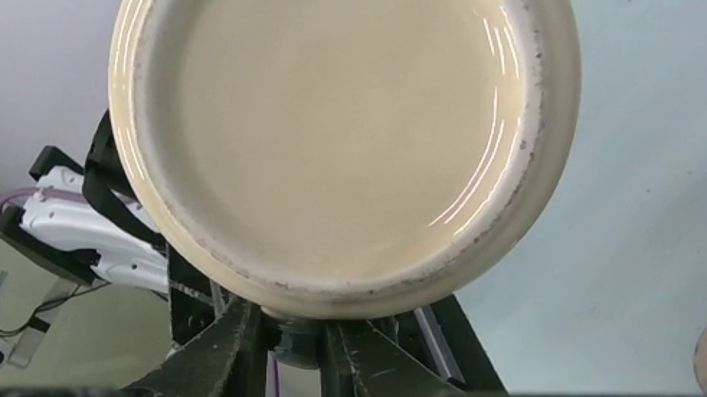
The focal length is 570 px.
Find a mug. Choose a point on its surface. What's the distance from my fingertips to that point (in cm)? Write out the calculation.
Where the fingertips would meet: pixel (294, 289), depth ≈ 14.9 cm
Mug: pixel (344, 56), depth ≈ 9.5 cm
Ahead = object depth - fingertip depth = 9.5 - 14.9 = -5.4 cm
Right of the fingertips ≈ 0.9 cm
Down from the fingertips ≈ -4.5 cm
Distance = √(ahead² + right² + down²) = √((-5.4)² + 0.9² + (-4.5)²) = 7.1 cm
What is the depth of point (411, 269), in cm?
10.0
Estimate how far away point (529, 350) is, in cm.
46.4
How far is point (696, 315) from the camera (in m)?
0.365
